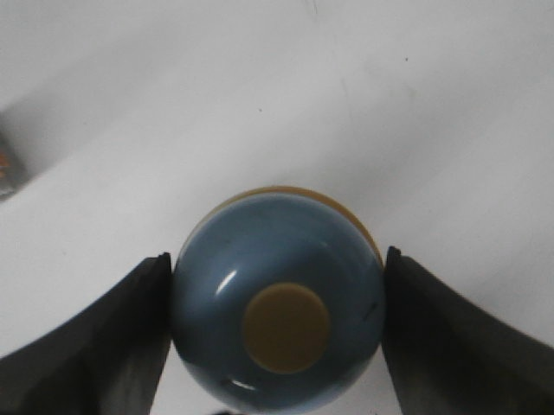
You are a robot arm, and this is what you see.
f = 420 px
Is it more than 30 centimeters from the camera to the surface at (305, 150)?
no
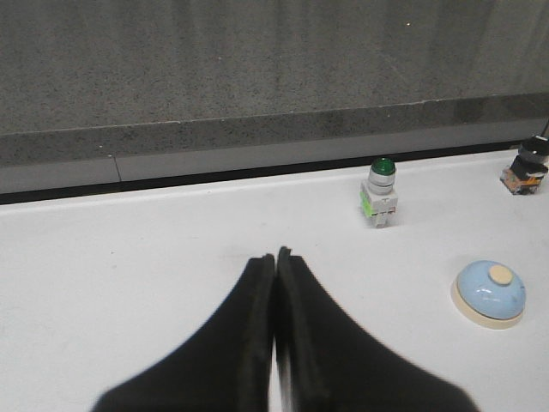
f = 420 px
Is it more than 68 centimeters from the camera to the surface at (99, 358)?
no
